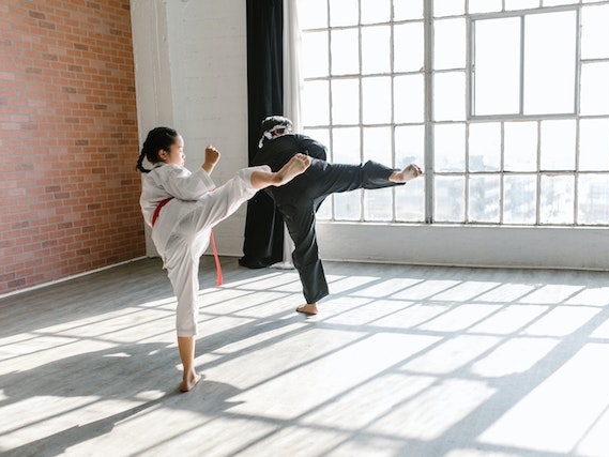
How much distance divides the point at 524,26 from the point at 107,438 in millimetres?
4803

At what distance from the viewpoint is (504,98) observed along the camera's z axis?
5652 mm

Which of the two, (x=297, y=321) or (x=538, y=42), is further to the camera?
(x=538, y=42)

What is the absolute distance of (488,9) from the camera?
559cm

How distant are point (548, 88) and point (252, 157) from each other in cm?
286

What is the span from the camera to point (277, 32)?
610 cm

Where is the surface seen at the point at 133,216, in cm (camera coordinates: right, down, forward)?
(-183, -13, 664)

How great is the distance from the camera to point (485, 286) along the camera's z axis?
16.4 ft

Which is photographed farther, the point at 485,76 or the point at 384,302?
the point at 485,76

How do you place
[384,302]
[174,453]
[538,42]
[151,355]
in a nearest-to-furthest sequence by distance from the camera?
[174,453], [151,355], [384,302], [538,42]

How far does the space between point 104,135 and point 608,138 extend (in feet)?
15.5

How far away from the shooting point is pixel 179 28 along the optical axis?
6.60 meters

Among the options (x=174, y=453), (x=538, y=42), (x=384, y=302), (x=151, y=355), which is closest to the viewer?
(x=174, y=453)

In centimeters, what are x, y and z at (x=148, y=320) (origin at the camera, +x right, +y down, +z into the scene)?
(-111, 65, 441)

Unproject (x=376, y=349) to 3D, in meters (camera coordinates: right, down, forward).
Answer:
(0.42, 0.70, 3.60)

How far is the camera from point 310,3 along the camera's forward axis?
620cm

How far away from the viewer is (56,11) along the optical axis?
5.64 meters

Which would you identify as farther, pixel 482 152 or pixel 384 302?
pixel 482 152

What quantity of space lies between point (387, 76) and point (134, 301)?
3.16m

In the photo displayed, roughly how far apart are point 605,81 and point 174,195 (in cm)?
414

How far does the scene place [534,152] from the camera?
221 inches

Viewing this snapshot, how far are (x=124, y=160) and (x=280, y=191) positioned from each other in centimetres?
298

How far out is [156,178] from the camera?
3038 millimetres
